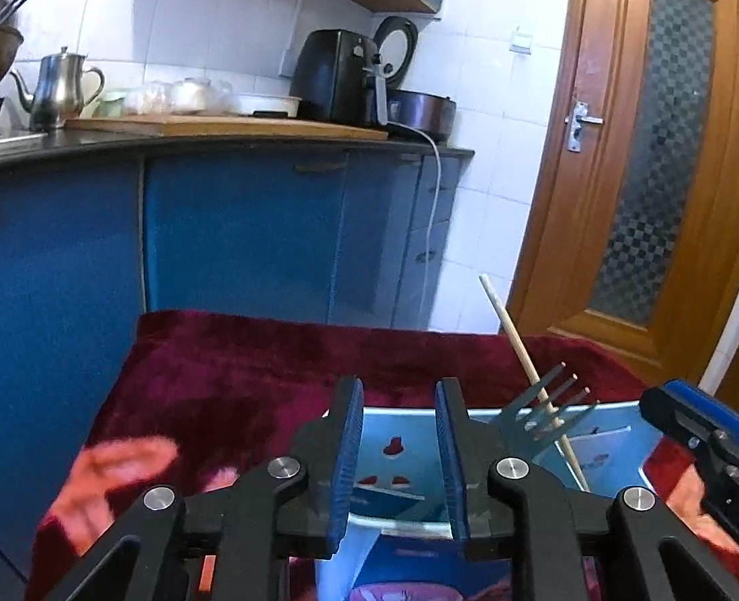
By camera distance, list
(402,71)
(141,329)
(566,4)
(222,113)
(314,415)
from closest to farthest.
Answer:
(314,415) → (141,329) → (222,113) → (566,4) → (402,71)

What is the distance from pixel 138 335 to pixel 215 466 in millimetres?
217

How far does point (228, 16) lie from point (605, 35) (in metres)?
1.21

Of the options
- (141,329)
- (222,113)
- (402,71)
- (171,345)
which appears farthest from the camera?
(402,71)

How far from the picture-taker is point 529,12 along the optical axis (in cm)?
114.4

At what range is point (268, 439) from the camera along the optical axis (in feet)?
0.98

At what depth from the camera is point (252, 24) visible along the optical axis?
3.252 ft

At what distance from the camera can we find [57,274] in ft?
1.24

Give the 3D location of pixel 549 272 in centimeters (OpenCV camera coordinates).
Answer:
(64.6, -9.7, 139.4)

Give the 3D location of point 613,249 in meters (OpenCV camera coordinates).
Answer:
(0.849, -0.174, 1.264)

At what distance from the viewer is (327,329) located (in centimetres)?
47.0

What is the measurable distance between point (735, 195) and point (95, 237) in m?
1.69

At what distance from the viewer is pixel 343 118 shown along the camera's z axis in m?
1.05

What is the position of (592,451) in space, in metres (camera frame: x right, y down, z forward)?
(0.133, 0.094, 0.214)

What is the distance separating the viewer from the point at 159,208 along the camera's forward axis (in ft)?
1.59

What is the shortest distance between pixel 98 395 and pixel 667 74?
1705mm

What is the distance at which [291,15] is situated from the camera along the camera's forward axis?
3.589 feet

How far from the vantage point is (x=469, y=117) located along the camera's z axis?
54.84 inches

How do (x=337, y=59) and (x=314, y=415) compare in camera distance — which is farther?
(x=337, y=59)

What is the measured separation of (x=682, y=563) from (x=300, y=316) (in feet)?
2.77

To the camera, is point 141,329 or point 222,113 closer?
point 141,329

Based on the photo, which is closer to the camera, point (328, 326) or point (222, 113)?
point (328, 326)

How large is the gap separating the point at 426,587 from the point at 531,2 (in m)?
1.64
